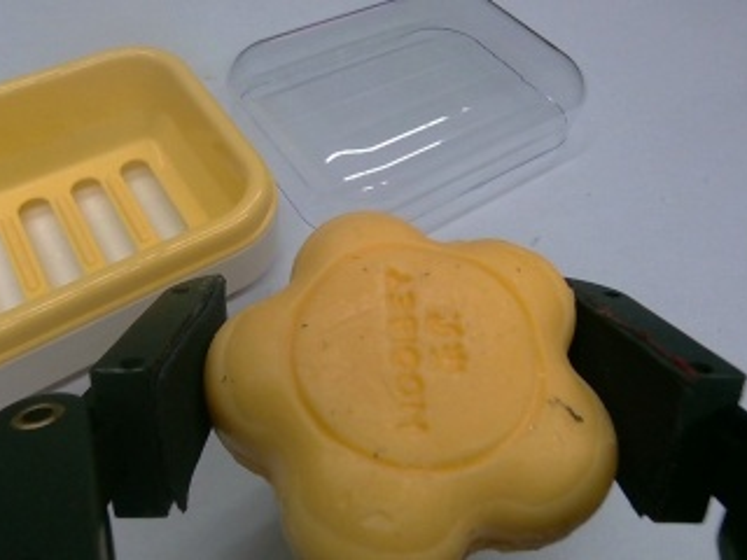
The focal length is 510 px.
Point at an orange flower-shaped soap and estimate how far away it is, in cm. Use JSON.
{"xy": [402, 402], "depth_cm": 6.4}
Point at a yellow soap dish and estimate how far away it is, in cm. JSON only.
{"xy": [64, 190], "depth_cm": 17.0}
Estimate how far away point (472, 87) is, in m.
0.227
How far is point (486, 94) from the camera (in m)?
0.225
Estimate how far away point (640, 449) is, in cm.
7.1
